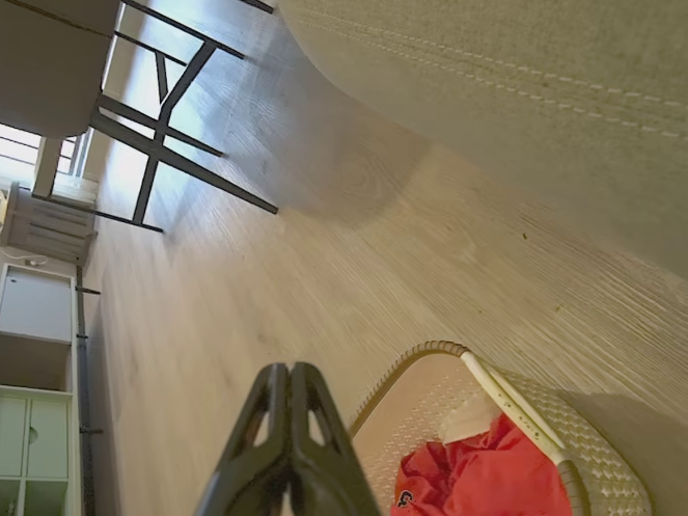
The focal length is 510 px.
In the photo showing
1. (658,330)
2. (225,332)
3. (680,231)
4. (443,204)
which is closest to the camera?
(680,231)

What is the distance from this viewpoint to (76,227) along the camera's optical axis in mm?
2745

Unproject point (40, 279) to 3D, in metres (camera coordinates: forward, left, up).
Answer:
(2.355, 1.489, -0.101)

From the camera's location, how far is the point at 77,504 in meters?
1.523

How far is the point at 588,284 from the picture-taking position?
501 mm

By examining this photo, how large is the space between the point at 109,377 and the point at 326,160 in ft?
5.397

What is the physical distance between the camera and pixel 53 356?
6.883 ft

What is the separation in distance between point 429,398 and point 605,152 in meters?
0.328

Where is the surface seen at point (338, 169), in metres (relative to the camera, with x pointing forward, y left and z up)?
(0.924, 0.011, 0.157)

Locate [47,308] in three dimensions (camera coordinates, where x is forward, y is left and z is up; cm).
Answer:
(221.0, 137.1, -23.0)

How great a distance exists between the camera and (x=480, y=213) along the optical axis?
62.6 centimetres

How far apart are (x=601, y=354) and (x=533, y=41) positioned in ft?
1.181

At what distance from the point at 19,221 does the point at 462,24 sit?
2957mm

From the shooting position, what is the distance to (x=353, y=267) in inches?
32.33

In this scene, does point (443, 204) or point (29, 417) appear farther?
point (29, 417)

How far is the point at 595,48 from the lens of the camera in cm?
18.0

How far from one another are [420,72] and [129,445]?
175.3cm

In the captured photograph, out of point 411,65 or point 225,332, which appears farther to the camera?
point 225,332

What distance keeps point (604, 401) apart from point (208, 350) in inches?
38.78

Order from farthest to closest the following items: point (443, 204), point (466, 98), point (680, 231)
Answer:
point (443, 204) > point (466, 98) > point (680, 231)

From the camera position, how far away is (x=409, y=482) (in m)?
0.516

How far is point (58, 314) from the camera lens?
2.219 meters

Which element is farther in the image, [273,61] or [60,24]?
[273,61]
